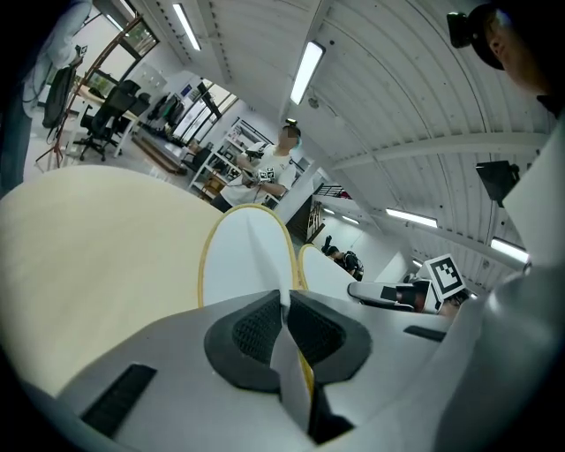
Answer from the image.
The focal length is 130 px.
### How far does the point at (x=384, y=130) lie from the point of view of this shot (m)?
Looks like 1.470 meters.

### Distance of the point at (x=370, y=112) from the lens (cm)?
138.4 centimeters from the camera.

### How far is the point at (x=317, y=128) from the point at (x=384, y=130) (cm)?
Looks like 158.9 centimeters.

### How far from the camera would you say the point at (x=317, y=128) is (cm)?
262.4 centimeters, roughly.

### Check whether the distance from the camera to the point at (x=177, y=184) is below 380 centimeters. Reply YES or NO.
YES

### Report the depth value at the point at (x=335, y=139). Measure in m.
Roughly 2.591 meters.

